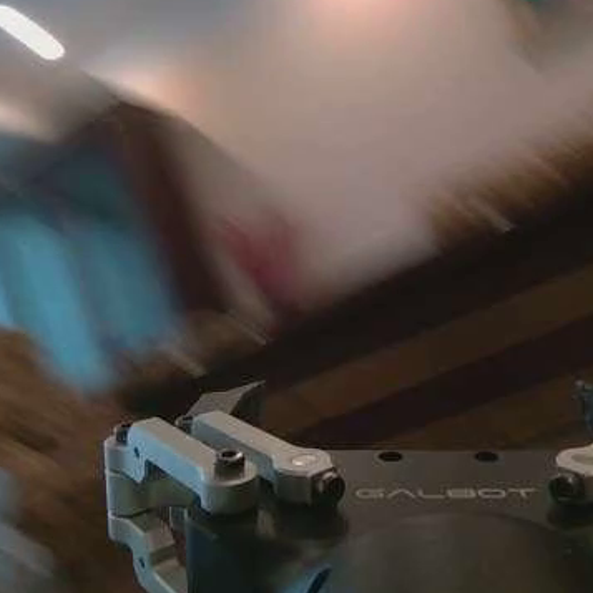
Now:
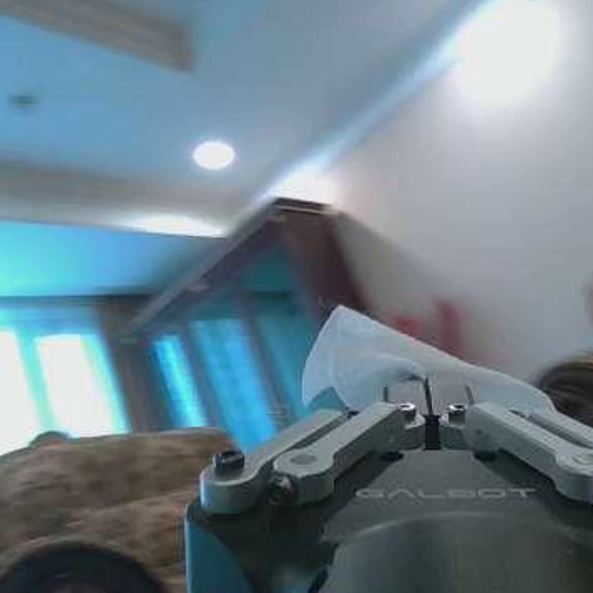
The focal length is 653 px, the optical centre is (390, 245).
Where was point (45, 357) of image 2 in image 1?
out of view
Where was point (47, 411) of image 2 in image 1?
out of view
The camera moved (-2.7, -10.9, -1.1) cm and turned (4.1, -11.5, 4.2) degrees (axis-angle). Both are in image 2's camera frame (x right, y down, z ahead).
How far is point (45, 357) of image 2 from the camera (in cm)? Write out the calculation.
Same point in image 1: out of view, so can't triangulate
Estimated depth ~ 389.9 cm
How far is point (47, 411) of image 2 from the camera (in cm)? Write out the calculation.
Same point in image 1: out of view, so can't triangulate
Estimated depth ~ 374.6 cm
